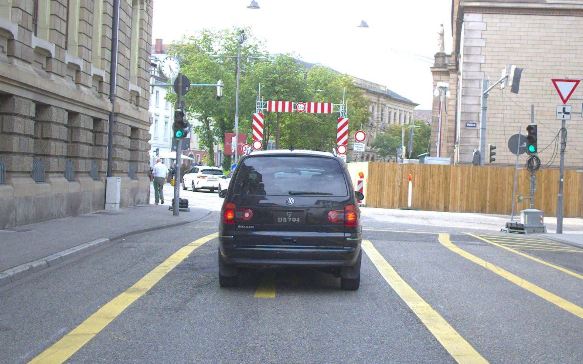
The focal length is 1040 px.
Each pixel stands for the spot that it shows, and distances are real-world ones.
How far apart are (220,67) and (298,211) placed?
6615cm

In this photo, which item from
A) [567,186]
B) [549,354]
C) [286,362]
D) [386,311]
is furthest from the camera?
[567,186]

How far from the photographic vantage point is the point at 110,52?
1222 inches

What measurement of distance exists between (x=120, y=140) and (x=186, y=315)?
21.7 meters

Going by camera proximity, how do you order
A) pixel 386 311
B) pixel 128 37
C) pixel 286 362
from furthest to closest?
pixel 128 37 > pixel 386 311 > pixel 286 362

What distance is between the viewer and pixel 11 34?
20.5 meters

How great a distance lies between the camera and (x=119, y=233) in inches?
845

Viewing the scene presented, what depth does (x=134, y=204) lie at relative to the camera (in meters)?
33.5

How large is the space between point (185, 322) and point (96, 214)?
1814 cm

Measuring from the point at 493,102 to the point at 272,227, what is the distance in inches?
1437

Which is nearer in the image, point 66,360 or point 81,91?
point 66,360

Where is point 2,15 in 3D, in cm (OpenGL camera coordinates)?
(-538, 304, -1951)

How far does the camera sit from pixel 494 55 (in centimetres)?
4891

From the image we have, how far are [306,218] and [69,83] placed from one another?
559 inches

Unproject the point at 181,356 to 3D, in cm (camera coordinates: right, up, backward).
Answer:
(-87, -142, -831)

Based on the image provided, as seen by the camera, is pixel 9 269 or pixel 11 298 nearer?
pixel 11 298

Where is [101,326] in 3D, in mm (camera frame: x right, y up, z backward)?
(-1784, -1398, -9860)

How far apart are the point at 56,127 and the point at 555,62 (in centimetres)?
3045

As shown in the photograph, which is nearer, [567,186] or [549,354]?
[549,354]

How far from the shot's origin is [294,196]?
39.4 ft

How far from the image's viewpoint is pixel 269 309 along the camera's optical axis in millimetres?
11279

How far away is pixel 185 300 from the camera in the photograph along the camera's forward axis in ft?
38.3

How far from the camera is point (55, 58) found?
79.3ft
